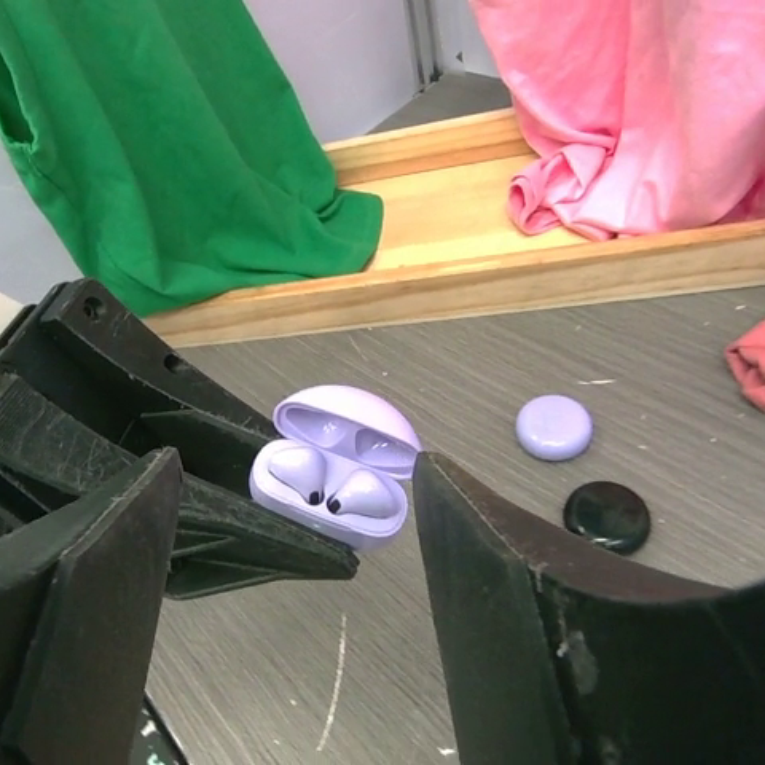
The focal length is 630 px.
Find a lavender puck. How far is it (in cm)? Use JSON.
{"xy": [553, 426], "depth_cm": 41.8}
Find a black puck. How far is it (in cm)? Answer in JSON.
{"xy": [606, 515], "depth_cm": 37.2}
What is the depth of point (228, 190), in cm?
56.7
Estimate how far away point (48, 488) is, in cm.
18.6
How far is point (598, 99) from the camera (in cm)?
55.7
